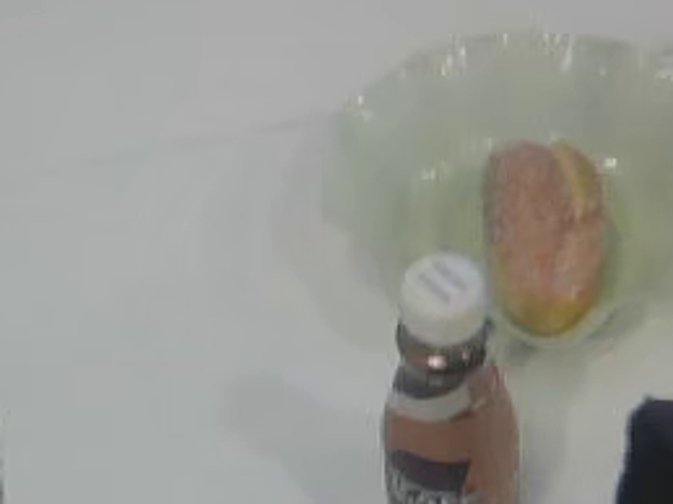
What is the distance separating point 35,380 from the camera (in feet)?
2.217

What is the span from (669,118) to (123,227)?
314 mm

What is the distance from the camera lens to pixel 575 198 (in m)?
0.640

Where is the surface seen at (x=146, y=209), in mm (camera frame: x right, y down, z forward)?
(-112, -25, 750)

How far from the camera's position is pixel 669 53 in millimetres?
792

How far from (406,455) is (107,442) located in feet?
0.614

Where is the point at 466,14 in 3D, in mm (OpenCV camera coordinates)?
(86, -157, 839)

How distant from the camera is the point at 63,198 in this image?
763 millimetres

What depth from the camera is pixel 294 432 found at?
25.14 inches

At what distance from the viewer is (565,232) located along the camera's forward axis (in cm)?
63.2

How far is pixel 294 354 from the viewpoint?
669mm

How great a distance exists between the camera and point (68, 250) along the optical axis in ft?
2.410

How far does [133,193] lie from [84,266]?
0.193ft

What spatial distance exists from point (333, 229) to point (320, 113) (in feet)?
0.325

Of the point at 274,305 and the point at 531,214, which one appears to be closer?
the point at 531,214

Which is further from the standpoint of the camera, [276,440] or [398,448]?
[276,440]

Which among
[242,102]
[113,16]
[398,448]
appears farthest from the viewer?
[113,16]

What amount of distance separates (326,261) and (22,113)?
0.807 ft

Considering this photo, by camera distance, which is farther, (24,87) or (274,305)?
(24,87)

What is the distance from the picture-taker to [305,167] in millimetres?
759

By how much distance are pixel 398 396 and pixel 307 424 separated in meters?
0.136

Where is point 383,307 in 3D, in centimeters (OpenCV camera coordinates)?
(2.5, 2.9, 68.4)

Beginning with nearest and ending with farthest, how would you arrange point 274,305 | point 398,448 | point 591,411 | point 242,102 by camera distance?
point 398,448 < point 591,411 < point 274,305 < point 242,102
